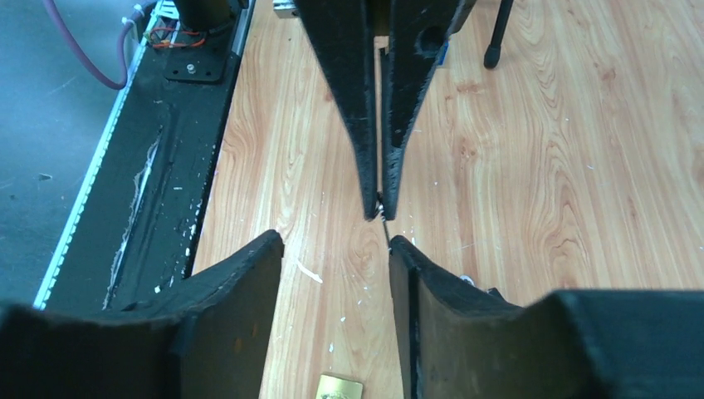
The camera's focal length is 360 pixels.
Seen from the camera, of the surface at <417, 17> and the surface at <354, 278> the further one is the surface at <354, 278>.
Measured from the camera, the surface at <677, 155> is three hundred ninety-eight millimetres away.
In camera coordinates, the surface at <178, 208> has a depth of three hundred sixty-four millimetres.
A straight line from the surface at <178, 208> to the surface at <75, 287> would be one hundred thirteen millimetres long.
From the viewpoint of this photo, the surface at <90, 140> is three hundred ninety-three millimetres away.
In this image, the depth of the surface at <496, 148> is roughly three hundred ninety-nine millimetres.
